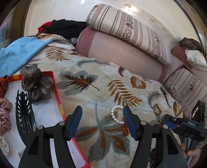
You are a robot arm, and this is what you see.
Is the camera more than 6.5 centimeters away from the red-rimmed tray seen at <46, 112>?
yes
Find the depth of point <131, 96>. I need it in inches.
12.1
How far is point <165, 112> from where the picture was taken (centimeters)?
31.3
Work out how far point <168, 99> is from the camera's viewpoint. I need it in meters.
0.439
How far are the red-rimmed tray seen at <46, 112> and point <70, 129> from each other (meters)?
0.119
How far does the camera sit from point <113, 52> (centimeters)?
47.4
